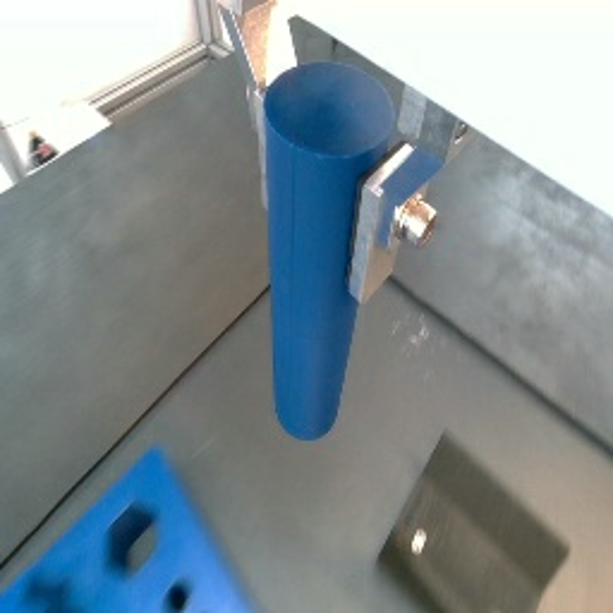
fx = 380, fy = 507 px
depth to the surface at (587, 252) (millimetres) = 395
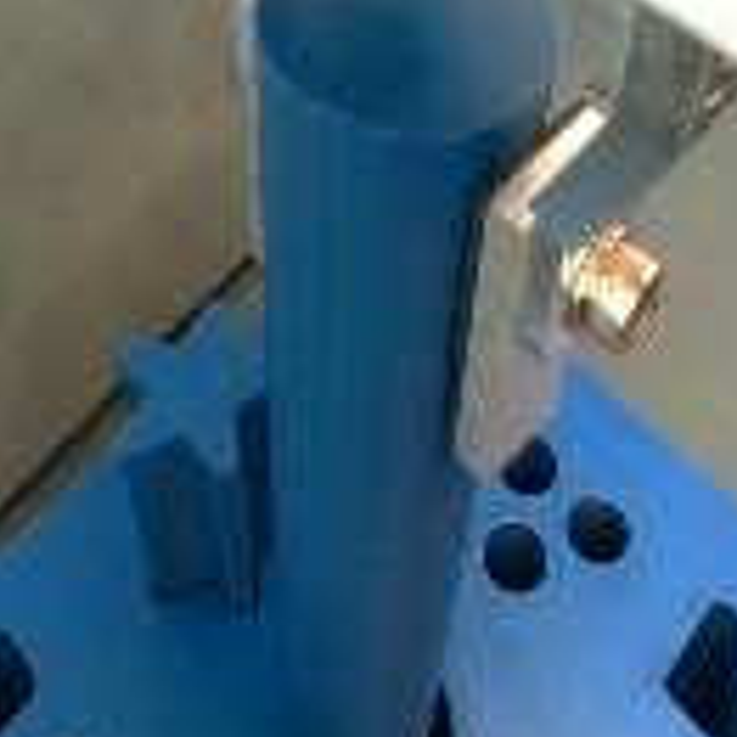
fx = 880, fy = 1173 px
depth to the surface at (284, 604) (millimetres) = 187
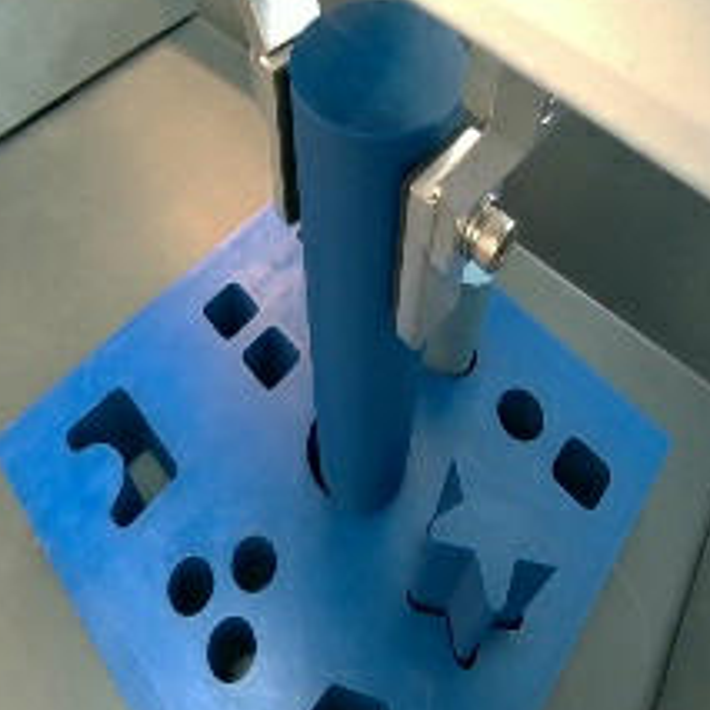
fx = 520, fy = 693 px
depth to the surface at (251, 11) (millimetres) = 121
